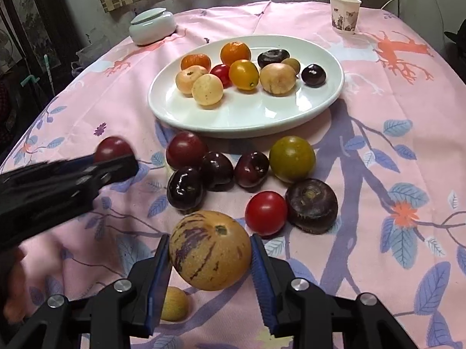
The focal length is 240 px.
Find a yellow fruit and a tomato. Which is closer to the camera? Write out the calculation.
Yellow fruit: pixel (176, 308), depth: about 13.7 cm
Tomato: pixel (267, 208), depth: about 15.9 cm
Comparison: 13.7 < 15.9
Closer: yellow fruit
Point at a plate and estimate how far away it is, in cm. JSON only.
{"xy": [256, 113], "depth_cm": 25.6}
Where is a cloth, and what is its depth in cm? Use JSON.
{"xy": [388, 137], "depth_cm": 19.4}
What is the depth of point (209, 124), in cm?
26.3
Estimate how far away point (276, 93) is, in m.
0.26
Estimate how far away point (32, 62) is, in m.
1.32
